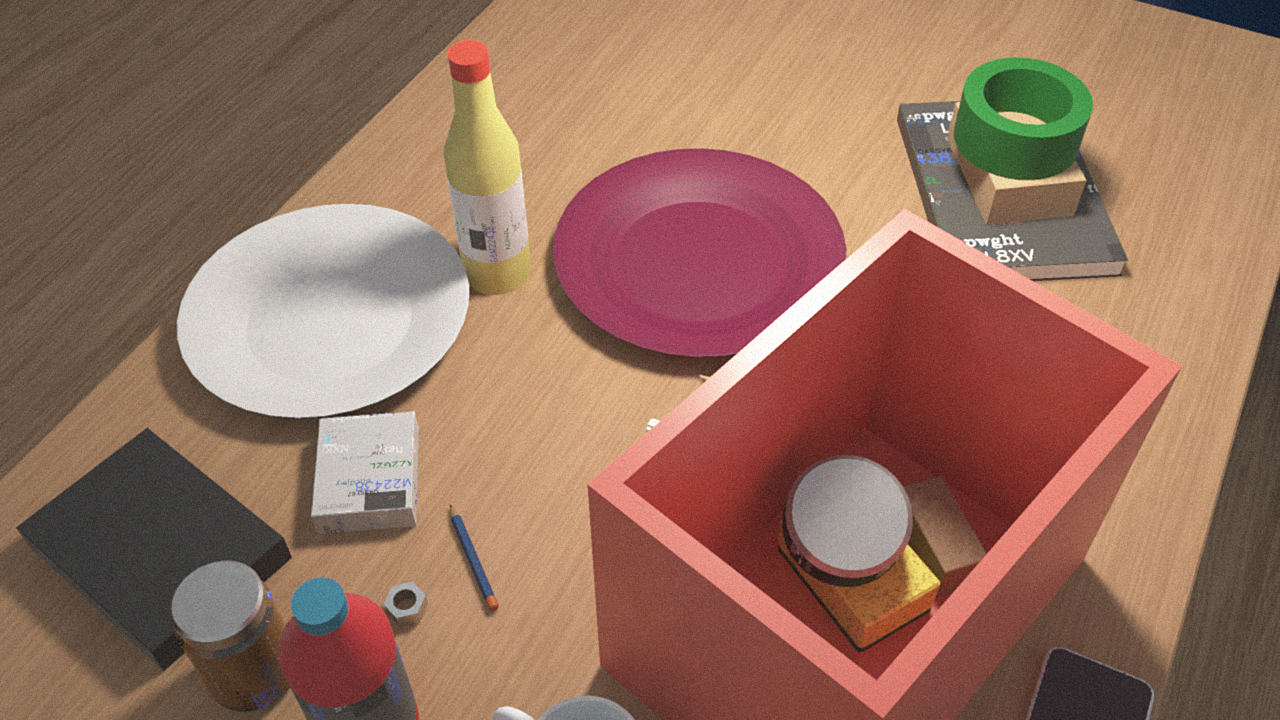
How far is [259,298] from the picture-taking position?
3.535 feet

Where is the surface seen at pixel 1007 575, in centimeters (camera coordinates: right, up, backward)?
(19.4, -11.4, -66.1)

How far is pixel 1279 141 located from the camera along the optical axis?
3.957 feet

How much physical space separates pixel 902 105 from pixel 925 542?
19.88 inches

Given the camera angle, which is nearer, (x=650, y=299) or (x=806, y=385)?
(x=806, y=385)

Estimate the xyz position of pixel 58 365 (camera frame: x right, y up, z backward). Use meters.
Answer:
(-0.860, -0.008, -1.849)

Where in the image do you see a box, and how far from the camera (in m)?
(942, 534), 0.879 m

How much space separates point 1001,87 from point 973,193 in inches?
3.78

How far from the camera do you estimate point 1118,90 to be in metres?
1.258

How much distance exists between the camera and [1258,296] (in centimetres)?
107.6

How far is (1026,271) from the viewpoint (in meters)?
1.082

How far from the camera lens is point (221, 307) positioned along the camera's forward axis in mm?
1060

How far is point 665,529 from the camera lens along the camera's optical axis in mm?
672

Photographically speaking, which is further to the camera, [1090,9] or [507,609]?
[1090,9]

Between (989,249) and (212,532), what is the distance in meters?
0.676

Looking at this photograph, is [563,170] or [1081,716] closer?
[1081,716]

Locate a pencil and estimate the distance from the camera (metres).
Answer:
[474, 561], 0.904 metres

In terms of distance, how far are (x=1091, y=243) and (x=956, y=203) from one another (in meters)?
0.121

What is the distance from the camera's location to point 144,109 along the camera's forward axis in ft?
7.317
